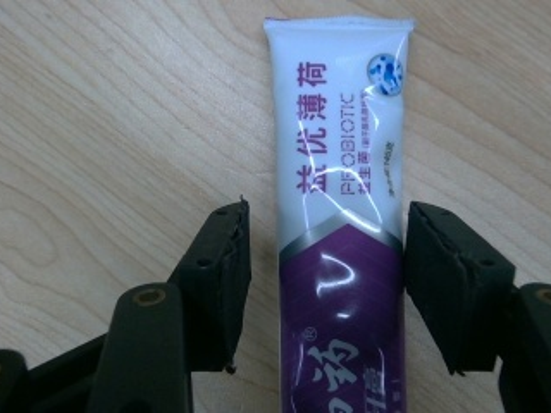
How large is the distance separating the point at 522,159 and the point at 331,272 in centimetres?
8.0

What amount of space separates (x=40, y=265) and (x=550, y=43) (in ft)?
0.589

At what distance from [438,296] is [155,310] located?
0.056m

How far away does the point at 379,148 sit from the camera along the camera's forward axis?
0.103 metres

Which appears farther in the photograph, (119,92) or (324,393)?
(119,92)

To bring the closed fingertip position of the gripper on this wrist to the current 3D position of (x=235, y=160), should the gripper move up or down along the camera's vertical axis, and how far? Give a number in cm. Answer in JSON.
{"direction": "up", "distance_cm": 2.3}

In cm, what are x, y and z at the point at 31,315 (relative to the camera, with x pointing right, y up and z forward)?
(-7.6, -3.4, 12.1)

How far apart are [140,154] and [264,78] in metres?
0.047

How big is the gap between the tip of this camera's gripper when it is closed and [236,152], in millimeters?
39

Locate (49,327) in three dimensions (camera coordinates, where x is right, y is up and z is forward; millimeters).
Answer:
(-71, -38, 120)

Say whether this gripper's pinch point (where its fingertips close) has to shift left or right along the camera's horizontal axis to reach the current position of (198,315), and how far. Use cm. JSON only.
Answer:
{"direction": "left", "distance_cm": 3.0}

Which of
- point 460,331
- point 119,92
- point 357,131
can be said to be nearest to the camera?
point 460,331

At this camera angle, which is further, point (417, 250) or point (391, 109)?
point (391, 109)

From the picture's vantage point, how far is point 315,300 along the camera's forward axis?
0.082 metres

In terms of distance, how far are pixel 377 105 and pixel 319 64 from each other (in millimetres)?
20

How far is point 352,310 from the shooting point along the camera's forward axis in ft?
0.266

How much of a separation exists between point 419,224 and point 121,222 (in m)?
0.090

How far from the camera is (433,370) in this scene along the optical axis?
112 mm

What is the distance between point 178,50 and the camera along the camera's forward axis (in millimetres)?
124

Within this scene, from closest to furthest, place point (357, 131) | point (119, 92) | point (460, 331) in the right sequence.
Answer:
point (460, 331) → point (357, 131) → point (119, 92)

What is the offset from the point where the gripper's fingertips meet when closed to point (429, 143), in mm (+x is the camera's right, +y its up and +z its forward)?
(34, 29, 5)

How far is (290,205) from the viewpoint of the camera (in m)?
0.102

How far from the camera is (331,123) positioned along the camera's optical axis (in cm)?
10.2

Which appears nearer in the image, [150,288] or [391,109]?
[150,288]

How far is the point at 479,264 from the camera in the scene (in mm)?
65

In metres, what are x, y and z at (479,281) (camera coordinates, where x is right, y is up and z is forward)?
(0.036, -0.013, 0.064)

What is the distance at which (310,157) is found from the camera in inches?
3.99
